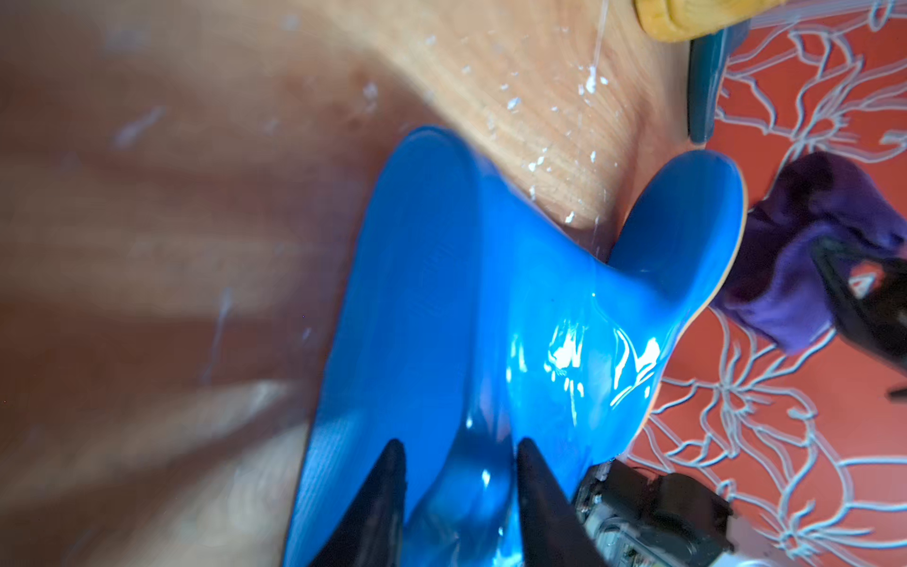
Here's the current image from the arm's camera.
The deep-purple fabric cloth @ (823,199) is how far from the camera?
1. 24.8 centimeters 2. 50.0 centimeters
1
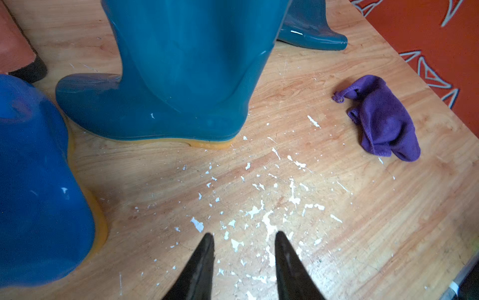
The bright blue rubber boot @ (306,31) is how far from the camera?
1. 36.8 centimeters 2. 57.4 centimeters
1
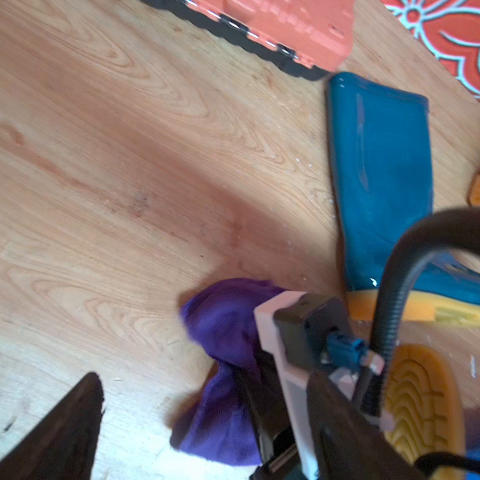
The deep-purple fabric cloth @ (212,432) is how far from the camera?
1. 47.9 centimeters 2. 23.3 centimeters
2
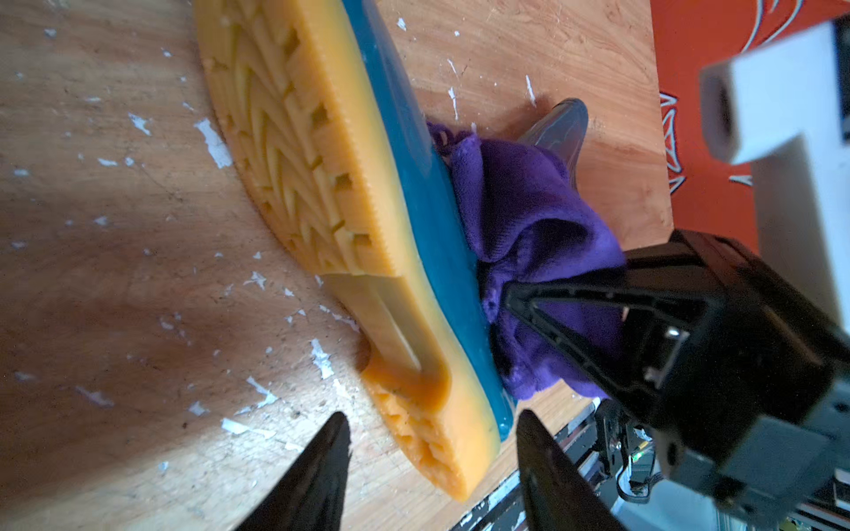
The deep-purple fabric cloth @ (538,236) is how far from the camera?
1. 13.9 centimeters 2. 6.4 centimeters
1
